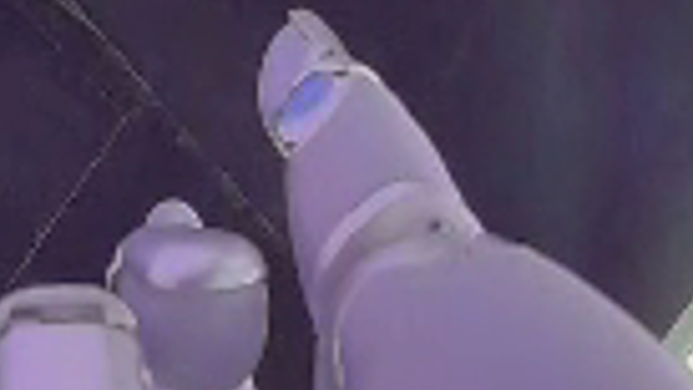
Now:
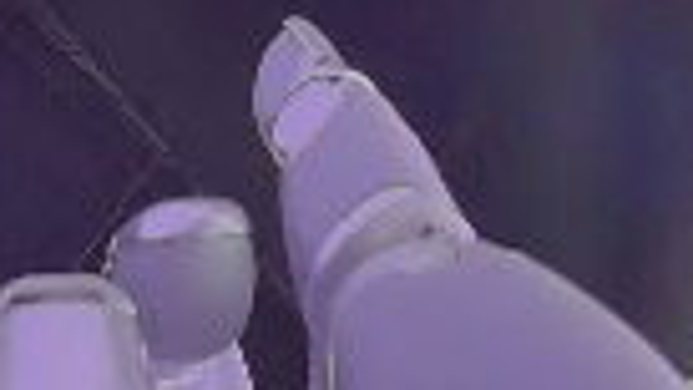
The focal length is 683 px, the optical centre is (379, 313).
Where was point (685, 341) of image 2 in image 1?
[672, 282]
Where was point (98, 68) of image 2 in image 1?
[83, 10]
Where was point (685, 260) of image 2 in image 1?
[674, 202]
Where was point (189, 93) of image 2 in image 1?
[174, 34]
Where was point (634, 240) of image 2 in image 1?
[619, 184]
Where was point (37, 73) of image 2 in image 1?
[22, 16]
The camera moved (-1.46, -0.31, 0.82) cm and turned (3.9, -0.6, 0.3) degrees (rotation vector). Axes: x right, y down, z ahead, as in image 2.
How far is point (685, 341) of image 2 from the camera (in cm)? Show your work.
Same point in image 1: (672, 282)
Lens distortion: too large to triangulate
Depth ≈ 128.4 cm
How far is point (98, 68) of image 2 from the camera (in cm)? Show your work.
Same point in image 1: (83, 10)
Lens distortion: too large to triangulate
Depth ≈ 103.0 cm
